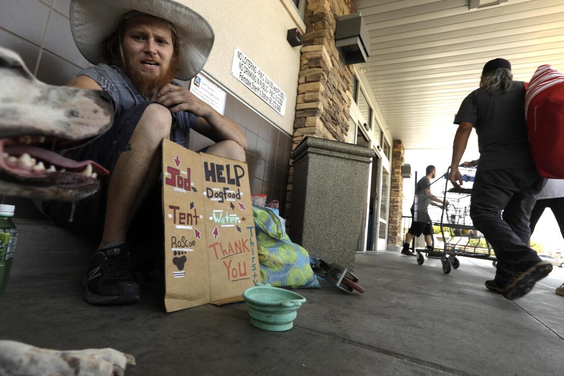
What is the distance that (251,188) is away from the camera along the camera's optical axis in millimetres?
2664

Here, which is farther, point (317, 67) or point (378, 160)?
point (378, 160)

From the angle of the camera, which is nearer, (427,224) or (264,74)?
(264,74)

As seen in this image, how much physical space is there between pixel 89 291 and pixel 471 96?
2.80 meters

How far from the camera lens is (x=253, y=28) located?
2663mm

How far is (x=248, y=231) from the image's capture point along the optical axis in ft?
4.66

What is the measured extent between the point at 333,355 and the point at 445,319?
0.81 m

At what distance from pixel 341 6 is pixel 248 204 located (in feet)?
12.2

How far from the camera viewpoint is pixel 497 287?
2157 millimetres

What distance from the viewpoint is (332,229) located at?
249 centimetres

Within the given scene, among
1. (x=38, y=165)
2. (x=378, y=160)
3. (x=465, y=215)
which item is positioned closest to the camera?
(x=38, y=165)

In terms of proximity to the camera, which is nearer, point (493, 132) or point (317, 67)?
point (493, 132)

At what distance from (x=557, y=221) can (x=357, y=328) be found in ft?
7.88

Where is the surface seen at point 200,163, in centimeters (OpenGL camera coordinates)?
(-37, 11, -130)

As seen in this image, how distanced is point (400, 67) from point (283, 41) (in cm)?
340

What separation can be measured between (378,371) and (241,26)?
2.63 m

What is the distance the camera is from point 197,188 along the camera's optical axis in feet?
4.13

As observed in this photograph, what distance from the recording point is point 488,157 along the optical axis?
6.94 feet

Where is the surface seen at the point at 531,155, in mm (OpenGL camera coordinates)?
(1711, 221, -1967)

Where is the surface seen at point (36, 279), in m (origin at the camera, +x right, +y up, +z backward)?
(-1.05, -0.39, -1.26)

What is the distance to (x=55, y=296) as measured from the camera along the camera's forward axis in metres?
1.07

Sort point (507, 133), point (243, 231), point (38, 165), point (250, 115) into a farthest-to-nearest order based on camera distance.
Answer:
1. point (250, 115)
2. point (507, 133)
3. point (243, 231)
4. point (38, 165)

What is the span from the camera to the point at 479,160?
7.37ft
